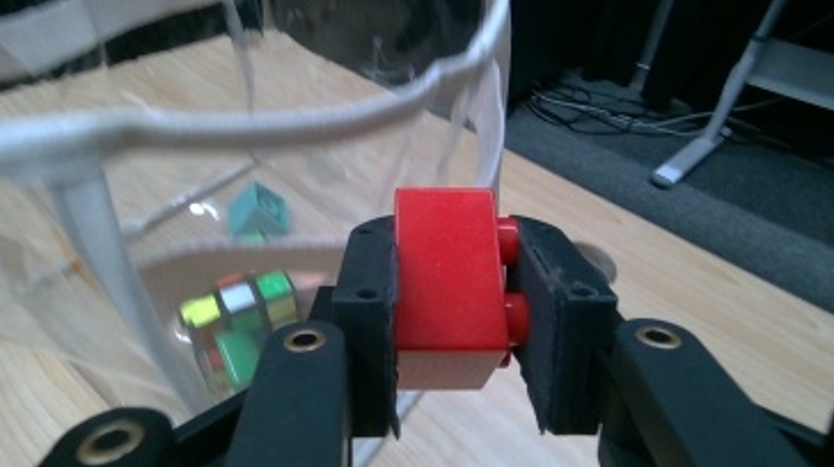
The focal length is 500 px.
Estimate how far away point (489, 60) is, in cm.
14.8
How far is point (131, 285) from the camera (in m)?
0.106
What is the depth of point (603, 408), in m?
0.073
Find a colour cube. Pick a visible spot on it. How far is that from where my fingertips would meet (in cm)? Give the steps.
Where the fingertips would meet: at (451, 251), depth ≈ 11.2 cm
Colour cube: at (227, 319), depth ≈ 24.7 cm
Ahead = object depth - fingertip depth = 24.7 - 11.2 = 13.5 cm
Right of the fingertips ≈ -10.0 cm
Down from the fingertips ≈ 4.2 cm
Straight-line distance = sqrt(ahead^2 + right^2 + down^2) = sqrt(13.5^2 + (-10.0)^2 + 4.2^2) = 17.3 cm
